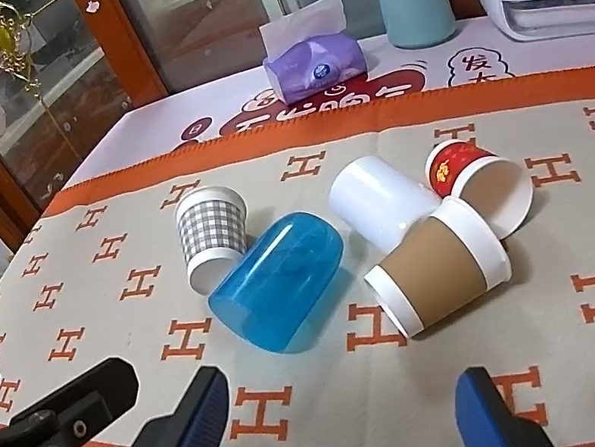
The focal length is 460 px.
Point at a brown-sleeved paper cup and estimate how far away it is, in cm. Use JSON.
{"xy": [439, 277], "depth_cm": 29.2}
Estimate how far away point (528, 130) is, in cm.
44.6
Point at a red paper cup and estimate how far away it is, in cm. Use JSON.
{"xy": [481, 179], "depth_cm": 33.2}
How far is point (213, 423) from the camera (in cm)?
10.8
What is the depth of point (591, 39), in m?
0.554
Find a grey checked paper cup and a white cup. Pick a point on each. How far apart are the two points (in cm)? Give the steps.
Grey checked paper cup: at (210, 231), depth ≈ 39.3 cm
White cup: at (377, 202), depth ≈ 36.2 cm
Gap across the image ≈ 14.3 cm
Depth gap = 39.3 − 36.2 = 3.1 cm
Total distance = √(gap across the image² + depth gap²) = √(14.3² + 3.1²) = 14.6 cm
